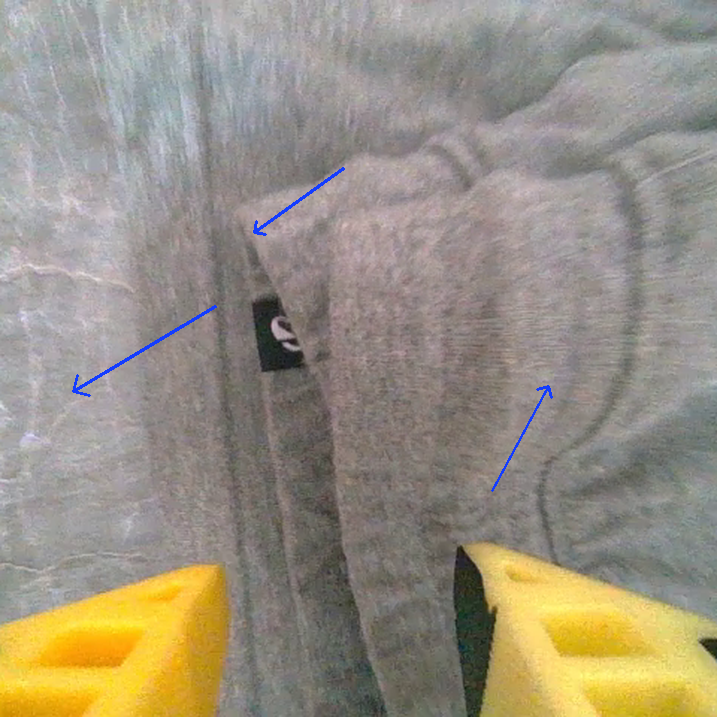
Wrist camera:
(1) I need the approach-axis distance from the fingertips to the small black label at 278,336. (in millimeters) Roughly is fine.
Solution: Roughly 70 millimetres
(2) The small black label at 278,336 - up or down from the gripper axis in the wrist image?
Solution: Up
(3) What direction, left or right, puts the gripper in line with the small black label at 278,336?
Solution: Left
